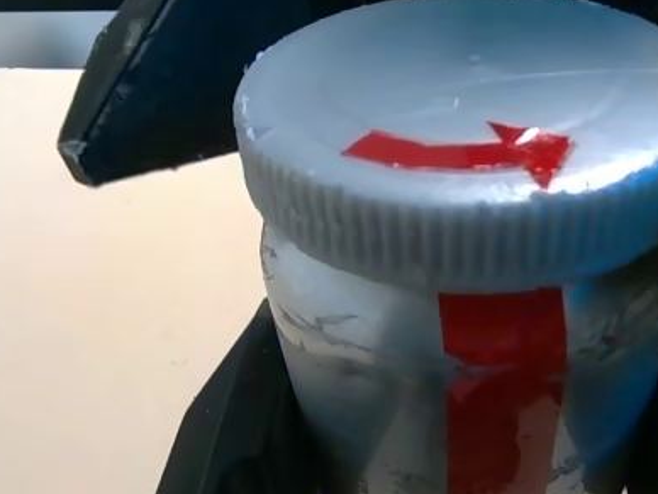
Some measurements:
From where the picture was taken, the bottle seen at [507, 452] is about 8.0 cm away.
As far as I can tell, the point at [190, 460] is 8.8 cm from the camera.
Seen from the camera, the point at [365, 348] lies at a depth of 7.7 cm.
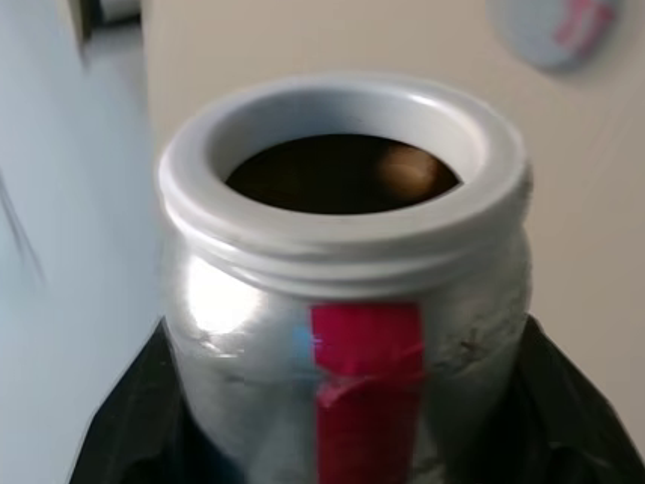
From where the picture was taken, the uncapped bottle seen at [345, 362] is about 6.8 cm away.
As far as I can tell, the point at [311, 204] is 10.2 cm from the camera.
Seen from the camera, the point at [389, 284] lies at a depth of 6.7 cm.
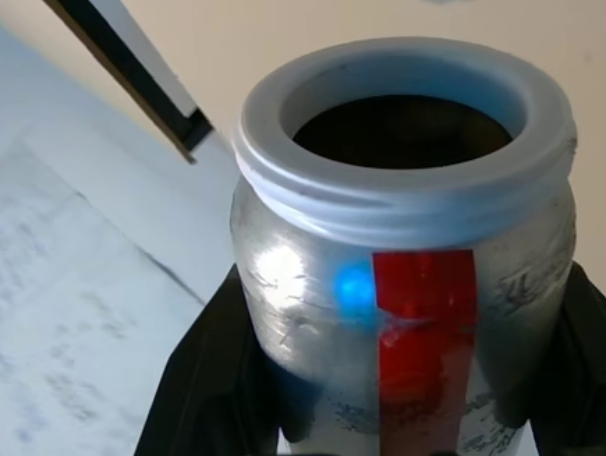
From where the picture was taken, the bottle seen at [396, 248] is about 6.8 cm away.
As far as I can tell, the point at [347, 214] is 6.6 cm from the camera.
Seen from the camera, the point at [385, 230] lies at a depth of 6.6 cm.
